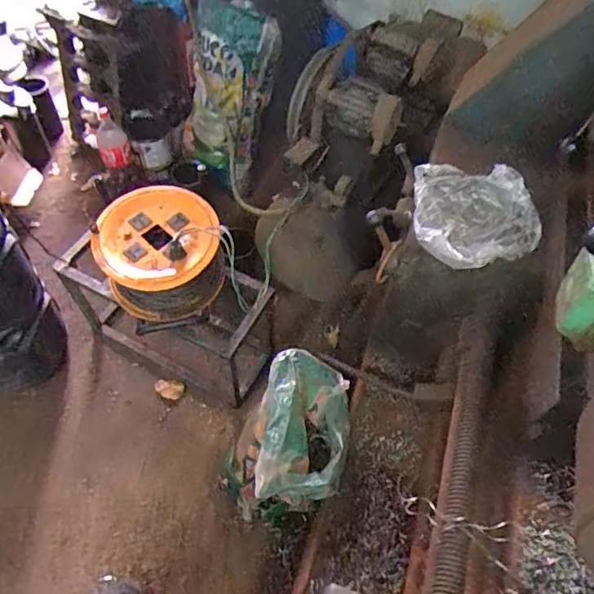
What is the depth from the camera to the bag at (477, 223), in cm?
88.3
